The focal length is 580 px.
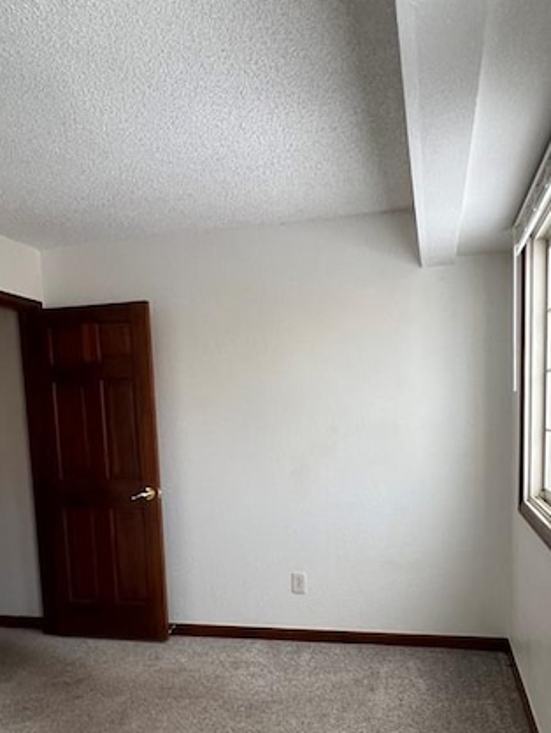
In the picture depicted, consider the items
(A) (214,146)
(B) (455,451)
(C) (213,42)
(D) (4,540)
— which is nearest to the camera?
(C) (213,42)

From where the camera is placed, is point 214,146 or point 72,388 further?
point 72,388

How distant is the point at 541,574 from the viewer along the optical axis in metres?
2.13

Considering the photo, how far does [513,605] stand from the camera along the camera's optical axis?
289 cm

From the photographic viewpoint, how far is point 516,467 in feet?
9.30

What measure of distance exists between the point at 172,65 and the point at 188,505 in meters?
2.39

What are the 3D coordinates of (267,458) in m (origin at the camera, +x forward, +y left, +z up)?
(3.46, 0.04, -0.60)

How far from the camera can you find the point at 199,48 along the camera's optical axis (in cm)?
192

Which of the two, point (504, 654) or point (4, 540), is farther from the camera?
point (4, 540)

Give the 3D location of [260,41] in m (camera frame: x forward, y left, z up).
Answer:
(1.90, 0.03, 0.89)

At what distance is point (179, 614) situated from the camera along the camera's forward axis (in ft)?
11.5

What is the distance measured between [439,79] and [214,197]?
1.67 metres

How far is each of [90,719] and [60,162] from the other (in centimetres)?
249

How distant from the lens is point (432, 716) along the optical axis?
7.62ft

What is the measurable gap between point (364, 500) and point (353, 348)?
888 mm

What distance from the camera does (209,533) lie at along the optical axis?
11.5 feet

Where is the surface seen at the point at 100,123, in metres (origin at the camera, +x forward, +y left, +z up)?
(2.35, 0.62, 0.82)

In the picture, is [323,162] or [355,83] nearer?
[355,83]

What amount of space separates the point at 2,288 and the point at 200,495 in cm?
165

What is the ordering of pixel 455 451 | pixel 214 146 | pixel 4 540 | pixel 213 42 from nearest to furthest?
pixel 213 42 → pixel 214 146 → pixel 455 451 → pixel 4 540

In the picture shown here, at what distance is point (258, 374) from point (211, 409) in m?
0.37

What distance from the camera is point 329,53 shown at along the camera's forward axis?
1961 mm

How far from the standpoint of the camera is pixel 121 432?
3.56 metres
